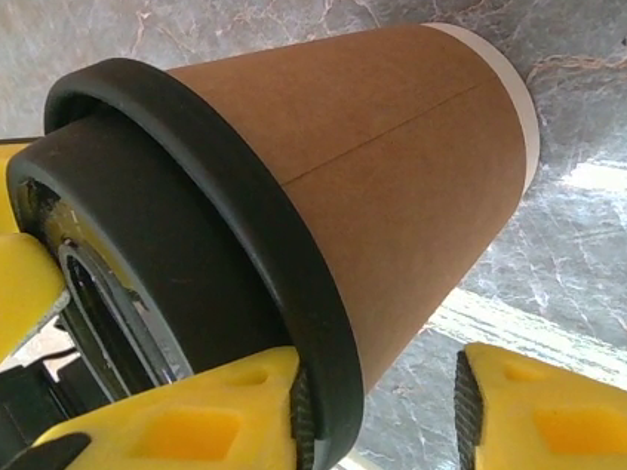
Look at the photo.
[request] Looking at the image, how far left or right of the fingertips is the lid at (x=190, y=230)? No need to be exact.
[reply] Left 3 centimeters
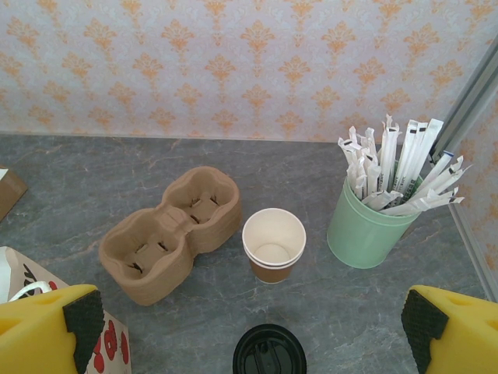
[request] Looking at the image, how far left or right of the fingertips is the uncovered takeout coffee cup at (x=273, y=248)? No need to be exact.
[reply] Right 3 centimeters
